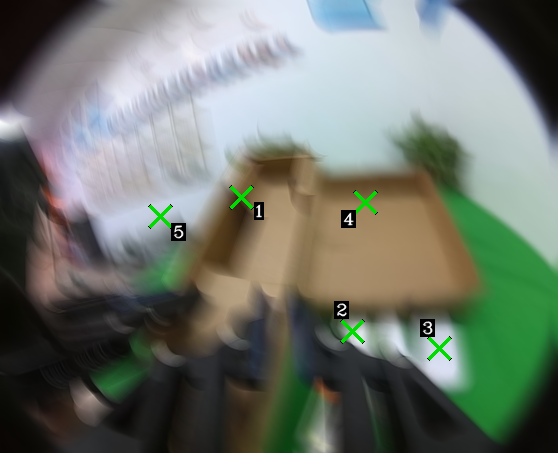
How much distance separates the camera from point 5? ~71.2 inches
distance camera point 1 ~7.7 inches
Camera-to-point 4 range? ~18.9 inches
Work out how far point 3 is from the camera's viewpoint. ~7.2 inches
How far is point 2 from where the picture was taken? ~9.5 inches
